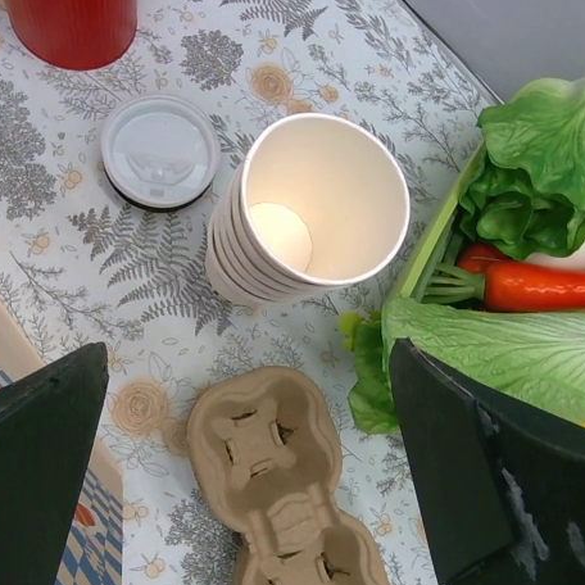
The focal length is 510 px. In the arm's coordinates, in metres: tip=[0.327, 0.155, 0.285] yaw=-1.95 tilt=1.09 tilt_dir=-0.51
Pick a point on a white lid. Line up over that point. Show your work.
White lid: pixel (159, 143)
Going straight down, the gripper lands at: (170, 380)
Gap right in the image: about -0.018 m
Gap up in the image: about 0.186 m
Image right, in the arm's axes = (cos(yaw), sin(yaw)) = (cos(-1.95), sin(-1.95)) = (-0.370, -0.929)
Image up, in the arm's axes = (-sin(yaw), cos(yaw)) = (0.929, -0.370)
Move = gap right * image right + gap up * image up = -0.018 * (-0.370, -0.929) + 0.186 * (0.929, -0.370) = (0.179, -0.052) m
New position = tip + move = (0.327, 0.155) + (0.179, -0.052) = (0.506, 0.103) m
Distance to move = sqrt(0.179^2 + (-0.052)^2) = 0.186 m
Lined up to begin with (within 0.02 m)? 0.186 >= 0.02, so no
